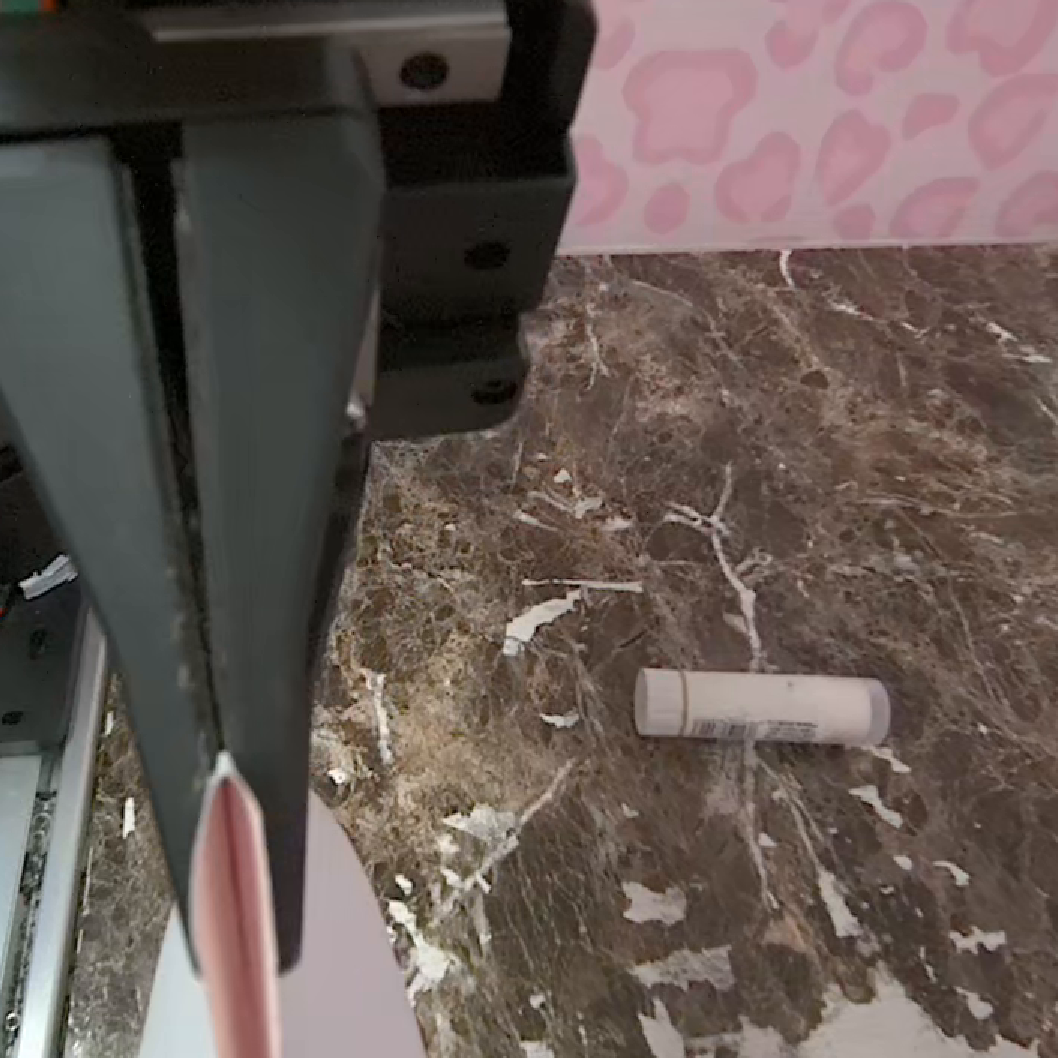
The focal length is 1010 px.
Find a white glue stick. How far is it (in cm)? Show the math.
Position in the image: (716, 706)
Edges: (635, 702), (889, 711)
Apparent span = sqrt((889 - 635)^2 + (711 - 702)^2) = 254 px
Real span: about 10.1 cm
Depth = focal length * real span / apparent span = 1010 * 10.1 / 254 = 40.2 cm
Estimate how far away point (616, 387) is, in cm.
56.0
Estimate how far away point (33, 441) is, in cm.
9.5
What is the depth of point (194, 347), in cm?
9.8
